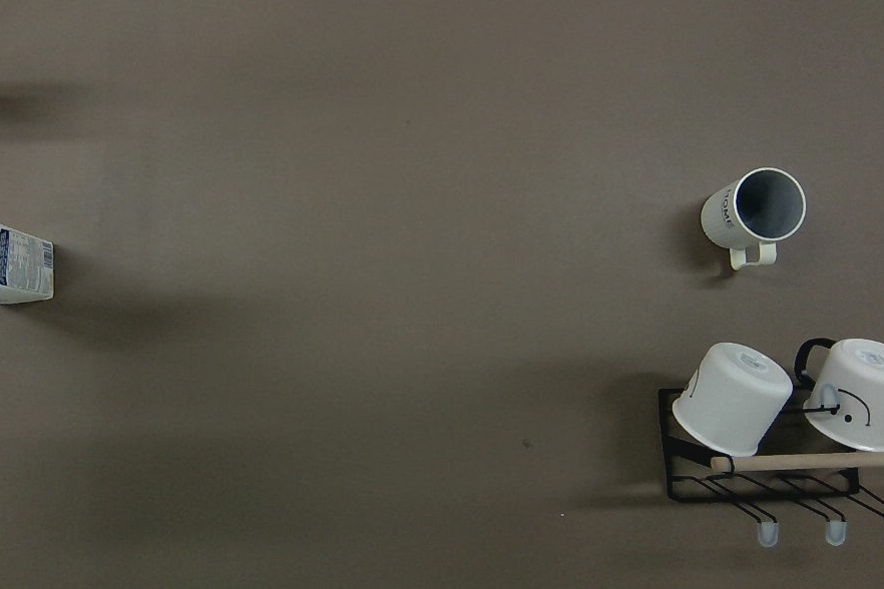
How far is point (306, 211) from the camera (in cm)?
86.7
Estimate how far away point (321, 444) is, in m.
0.84
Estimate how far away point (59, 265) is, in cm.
84.9
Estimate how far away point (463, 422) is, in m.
0.84
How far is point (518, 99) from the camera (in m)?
0.88
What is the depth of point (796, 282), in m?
0.85
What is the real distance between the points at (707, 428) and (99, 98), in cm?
81.9
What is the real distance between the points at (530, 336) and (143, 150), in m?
0.54
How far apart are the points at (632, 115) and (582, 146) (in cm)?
7.7
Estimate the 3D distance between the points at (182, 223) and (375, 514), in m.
0.43
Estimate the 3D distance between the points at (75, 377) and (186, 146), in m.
0.32
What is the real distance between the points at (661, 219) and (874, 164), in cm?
28.2
